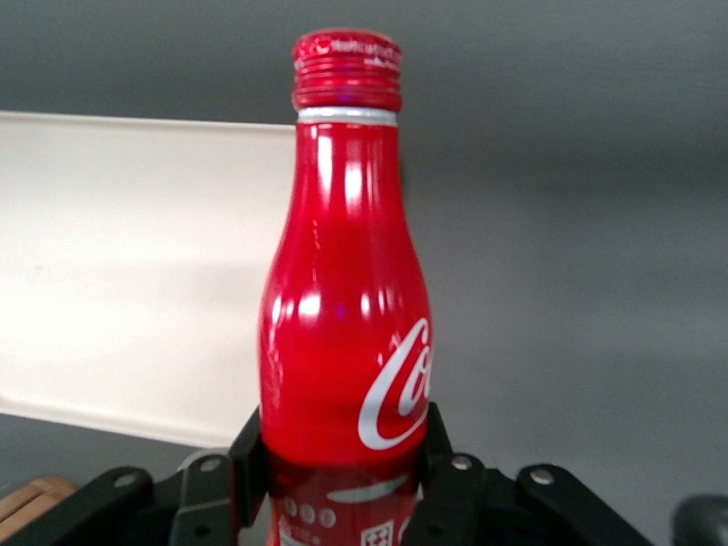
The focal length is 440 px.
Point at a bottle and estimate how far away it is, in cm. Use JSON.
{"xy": [345, 324], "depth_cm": 10.1}
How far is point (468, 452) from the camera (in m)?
0.336
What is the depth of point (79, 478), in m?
0.394
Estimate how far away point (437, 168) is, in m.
0.314
